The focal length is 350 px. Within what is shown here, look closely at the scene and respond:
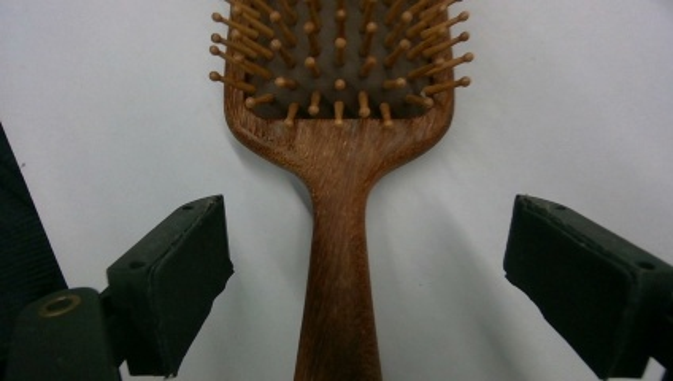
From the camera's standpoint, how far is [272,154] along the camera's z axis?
115 mm

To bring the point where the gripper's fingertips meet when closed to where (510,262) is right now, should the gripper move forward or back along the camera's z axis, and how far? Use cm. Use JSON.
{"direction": "back", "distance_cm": 2.2}

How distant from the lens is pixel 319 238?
0.107 meters

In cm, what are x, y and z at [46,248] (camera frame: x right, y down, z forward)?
(-10.4, 2.1, 12.3)

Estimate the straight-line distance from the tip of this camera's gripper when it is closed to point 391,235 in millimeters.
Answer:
18

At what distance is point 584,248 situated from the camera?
68 mm

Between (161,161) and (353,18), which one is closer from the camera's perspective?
(353,18)

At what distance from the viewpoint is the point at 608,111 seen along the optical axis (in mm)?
135

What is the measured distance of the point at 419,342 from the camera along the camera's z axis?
0.115 metres

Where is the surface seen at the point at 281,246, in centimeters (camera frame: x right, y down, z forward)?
(-1.9, 2.0, 12.3)

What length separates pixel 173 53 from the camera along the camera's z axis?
0.465ft

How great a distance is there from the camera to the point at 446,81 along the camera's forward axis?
110mm

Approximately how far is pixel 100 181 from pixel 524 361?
0.533ft

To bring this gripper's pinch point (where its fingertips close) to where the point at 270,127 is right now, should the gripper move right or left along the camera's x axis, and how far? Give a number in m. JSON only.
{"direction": "left", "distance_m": 0.031}

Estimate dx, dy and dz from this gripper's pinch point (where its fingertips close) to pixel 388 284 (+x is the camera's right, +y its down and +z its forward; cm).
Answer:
(0.9, 2.6, 0.7)

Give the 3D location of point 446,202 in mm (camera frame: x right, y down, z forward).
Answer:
(41, 5, 126)

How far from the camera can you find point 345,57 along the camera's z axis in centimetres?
10.7

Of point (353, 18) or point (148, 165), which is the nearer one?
point (353, 18)

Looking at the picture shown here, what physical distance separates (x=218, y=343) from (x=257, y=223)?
0.042 metres

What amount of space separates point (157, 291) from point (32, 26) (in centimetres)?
15.4

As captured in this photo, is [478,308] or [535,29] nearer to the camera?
[478,308]

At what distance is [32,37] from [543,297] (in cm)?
20.6

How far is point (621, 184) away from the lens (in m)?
0.128

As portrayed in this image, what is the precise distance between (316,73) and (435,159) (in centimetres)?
5.5

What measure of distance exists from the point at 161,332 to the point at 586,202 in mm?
141
